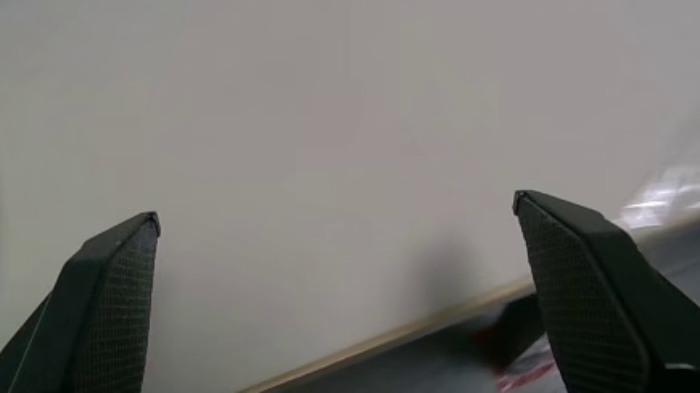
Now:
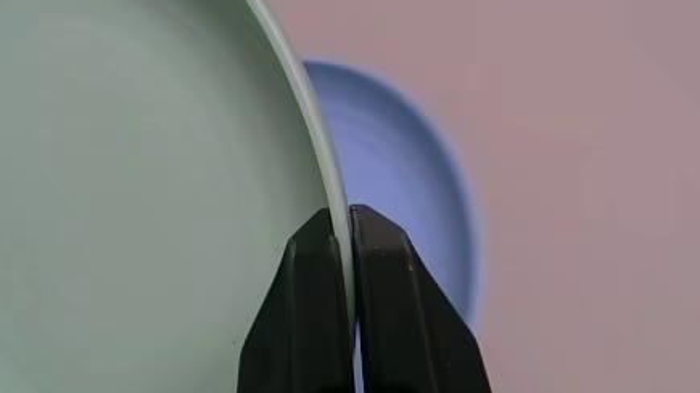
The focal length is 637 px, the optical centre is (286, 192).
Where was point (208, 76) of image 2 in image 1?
out of view
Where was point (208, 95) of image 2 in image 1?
out of view
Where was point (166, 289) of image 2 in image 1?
out of view
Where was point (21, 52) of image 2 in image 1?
out of view
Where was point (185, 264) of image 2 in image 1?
out of view
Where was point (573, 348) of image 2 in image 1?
out of view
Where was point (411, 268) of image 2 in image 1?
on the gripper
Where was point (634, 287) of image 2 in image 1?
out of view
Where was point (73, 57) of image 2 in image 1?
out of view
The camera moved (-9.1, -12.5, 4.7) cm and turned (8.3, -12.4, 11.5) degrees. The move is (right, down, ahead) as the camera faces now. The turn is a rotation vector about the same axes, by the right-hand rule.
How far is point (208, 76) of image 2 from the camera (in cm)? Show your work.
Match in image 1: out of view, so can't triangulate
Estimated depth ≈ 14.1 cm
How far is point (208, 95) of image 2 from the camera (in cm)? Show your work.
Match in image 1: out of view, so can't triangulate
Estimated depth ≈ 14.2 cm
